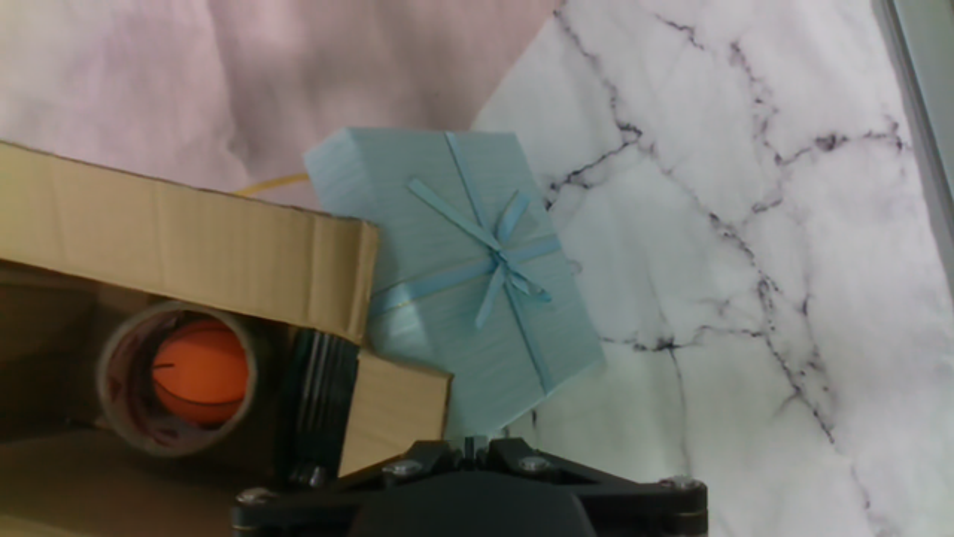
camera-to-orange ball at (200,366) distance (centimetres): 37.5
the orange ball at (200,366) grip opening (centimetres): 5.2
